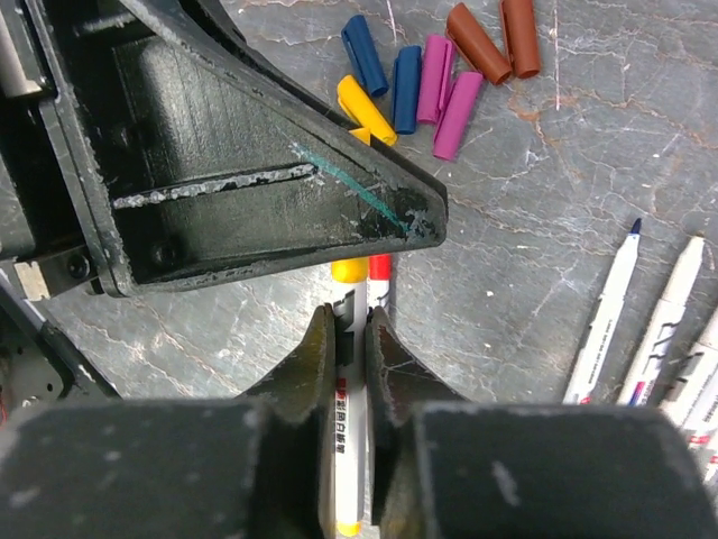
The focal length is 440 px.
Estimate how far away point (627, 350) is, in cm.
19.6
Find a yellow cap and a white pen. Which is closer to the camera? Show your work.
Yellow cap: pixel (352, 270), depth ≈ 13.0 cm
White pen: pixel (669, 311), depth ≈ 18.2 cm
Comparison: 13.0 < 18.2
Closer to the camera: yellow cap
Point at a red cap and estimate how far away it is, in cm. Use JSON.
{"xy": [379, 268], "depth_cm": 22.6}
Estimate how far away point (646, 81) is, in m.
0.189
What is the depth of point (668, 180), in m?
0.188
